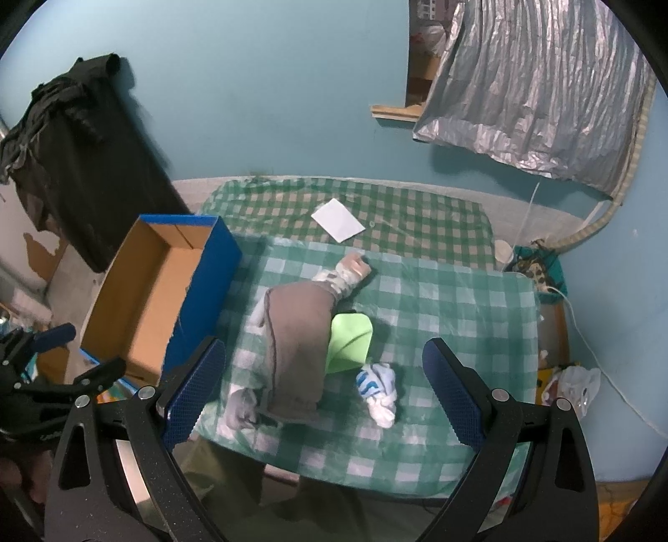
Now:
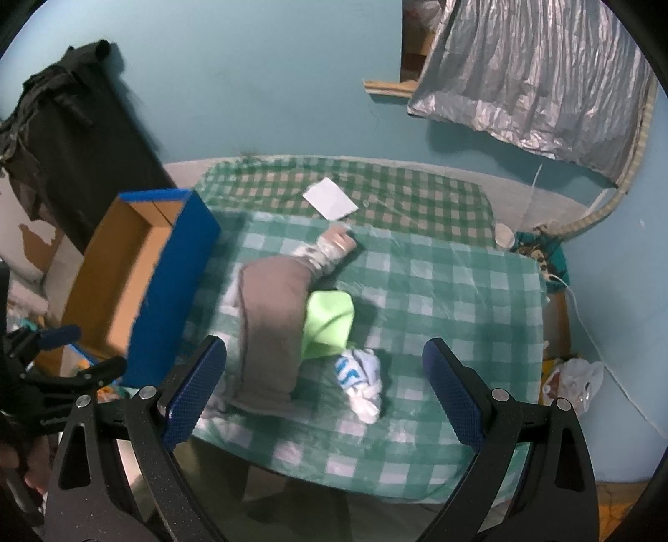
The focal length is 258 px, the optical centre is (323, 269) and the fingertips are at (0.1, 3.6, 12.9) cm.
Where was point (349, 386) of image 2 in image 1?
[369, 396]
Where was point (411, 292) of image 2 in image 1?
[420, 312]
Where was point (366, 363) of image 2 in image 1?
[383, 376]
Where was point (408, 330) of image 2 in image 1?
[418, 346]
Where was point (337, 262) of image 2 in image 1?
[355, 286]
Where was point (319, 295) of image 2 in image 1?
[342, 317]
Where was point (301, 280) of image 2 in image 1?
[325, 304]
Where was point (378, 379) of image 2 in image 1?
[394, 389]
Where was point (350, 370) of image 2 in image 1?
[369, 382]
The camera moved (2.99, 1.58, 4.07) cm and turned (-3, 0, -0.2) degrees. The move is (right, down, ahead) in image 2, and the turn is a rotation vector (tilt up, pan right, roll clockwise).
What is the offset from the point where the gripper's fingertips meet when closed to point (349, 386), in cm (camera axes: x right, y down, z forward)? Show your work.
Same point in image 1: (369, 396)
Lens distortion: too large to triangulate
Depth by eye ≈ 27.3 cm
Right of the camera ≈ 3.0 cm
Down from the camera ≈ 13.4 cm
Offset = (right, down, depth) − fingertips = (3.0, 13.4, 27.3) − (0.1, 3.6, 12.9) = (2.9, 9.8, 14.4) cm
If I closed now, would that point be between the fingertips? no
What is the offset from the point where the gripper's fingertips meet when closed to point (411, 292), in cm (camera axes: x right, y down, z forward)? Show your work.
Same point in image 1: (420, 312)
Lens distortion: small
Without the rotation = (420, 312) rotated by (3, 0, 0.2) degrees = (419, 299)
Shift in x = 419 − 411 = 8 px, too small to triangulate
Depth by eye ≈ 35.9 cm
Right of the camera ≈ 12.8 cm
Down from the camera ≈ 3.2 cm
Offset = (right, down, depth) − fingertips = (12.8, 3.2, 35.9) − (0.1, 3.6, 12.9) = (12.7, -0.4, 23.0) cm
If I closed now, would that point be between the fingertips? no
